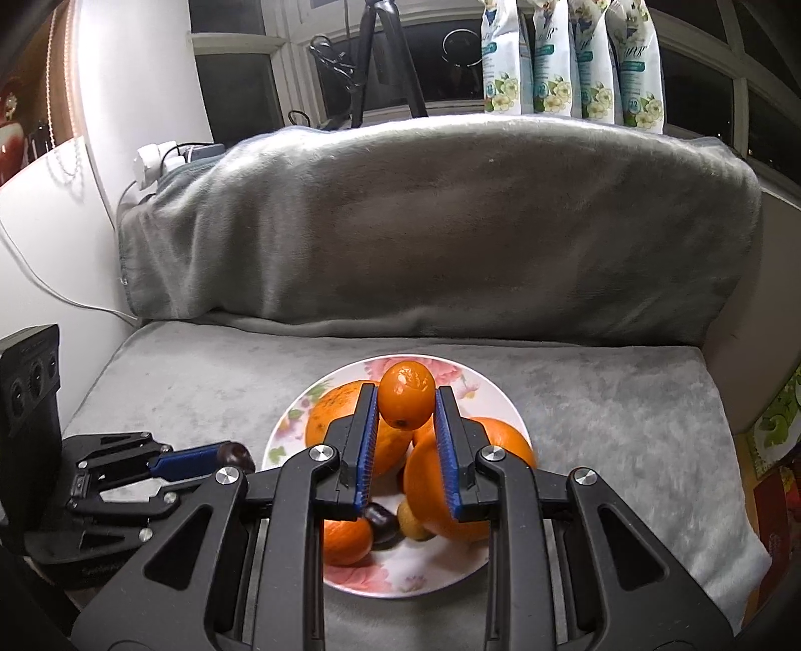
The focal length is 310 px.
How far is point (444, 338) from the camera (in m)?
0.301
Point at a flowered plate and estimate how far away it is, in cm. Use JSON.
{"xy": [413, 568], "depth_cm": 12.7}
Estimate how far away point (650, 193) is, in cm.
15.9
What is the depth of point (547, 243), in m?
0.214
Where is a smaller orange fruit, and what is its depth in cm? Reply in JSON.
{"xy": [407, 385], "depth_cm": 11.3}
